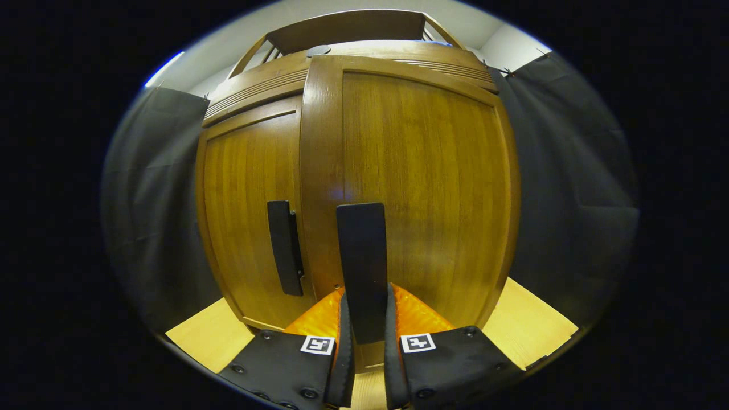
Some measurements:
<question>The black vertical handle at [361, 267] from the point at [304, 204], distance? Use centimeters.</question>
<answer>Around 7.8 centimeters, point to point.</answer>
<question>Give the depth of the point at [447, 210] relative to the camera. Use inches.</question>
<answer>It's about 7.5 inches away.</answer>
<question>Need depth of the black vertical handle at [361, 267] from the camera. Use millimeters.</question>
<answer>Looks like 123 millimeters.</answer>
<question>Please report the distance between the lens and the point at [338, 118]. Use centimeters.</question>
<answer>Depth: 14.9 centimeters.</answer>
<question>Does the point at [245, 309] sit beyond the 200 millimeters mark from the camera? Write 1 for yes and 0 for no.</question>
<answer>1</answer>
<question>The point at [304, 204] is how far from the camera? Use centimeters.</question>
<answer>15.2 centimeters from the camera.</answer>
